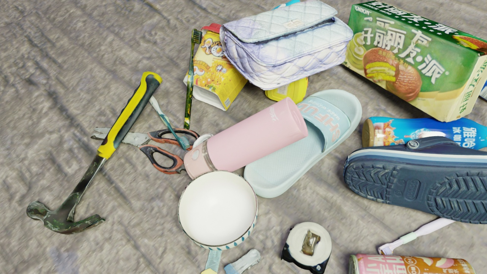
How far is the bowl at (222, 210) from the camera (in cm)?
52.6
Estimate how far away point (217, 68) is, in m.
0.60
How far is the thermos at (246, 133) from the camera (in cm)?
55.1
